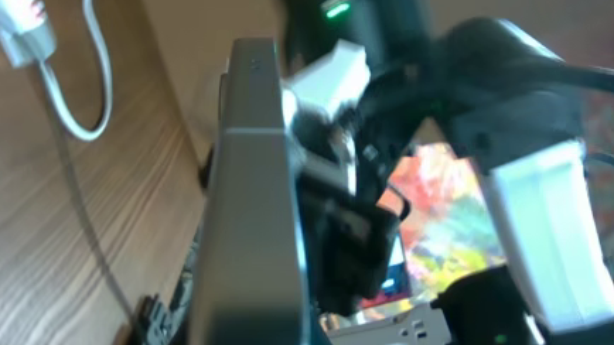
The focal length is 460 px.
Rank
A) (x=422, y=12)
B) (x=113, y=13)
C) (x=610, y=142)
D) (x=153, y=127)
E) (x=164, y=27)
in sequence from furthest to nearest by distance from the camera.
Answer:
(x=610, y=142)
(x=164, y=27)
(x=153, y=127)
(x=113, y=13)
(x=422, y=12)

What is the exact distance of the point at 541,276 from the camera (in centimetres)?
33.7

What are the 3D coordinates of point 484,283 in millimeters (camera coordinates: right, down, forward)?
(153, 96, 426)

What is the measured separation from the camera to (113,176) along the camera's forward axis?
0.57 meters

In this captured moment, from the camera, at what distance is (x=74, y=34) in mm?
538

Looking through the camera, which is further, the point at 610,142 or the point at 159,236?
the point at 610,142

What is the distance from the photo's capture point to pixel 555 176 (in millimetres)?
283

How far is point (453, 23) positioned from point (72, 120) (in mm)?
659

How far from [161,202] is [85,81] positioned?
0.24 m

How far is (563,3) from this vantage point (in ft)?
2.72

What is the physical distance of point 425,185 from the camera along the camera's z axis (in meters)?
2.57

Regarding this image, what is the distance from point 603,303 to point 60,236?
469 millimetres

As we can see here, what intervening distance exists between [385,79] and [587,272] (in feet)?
0.69

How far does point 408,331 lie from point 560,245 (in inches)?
6.20

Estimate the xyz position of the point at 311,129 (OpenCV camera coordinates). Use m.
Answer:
(0.001, -0.015, 0.160)

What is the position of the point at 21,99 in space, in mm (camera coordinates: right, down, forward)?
(-282, -72, 418)

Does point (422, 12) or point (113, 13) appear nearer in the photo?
point (422, 12)

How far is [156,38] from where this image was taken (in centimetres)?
81.8

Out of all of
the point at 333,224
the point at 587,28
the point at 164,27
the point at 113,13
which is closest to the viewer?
the point at 333,224

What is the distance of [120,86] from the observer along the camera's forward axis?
643 mm

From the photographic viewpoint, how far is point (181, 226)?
0.78 m

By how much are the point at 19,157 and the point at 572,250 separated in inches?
17.94
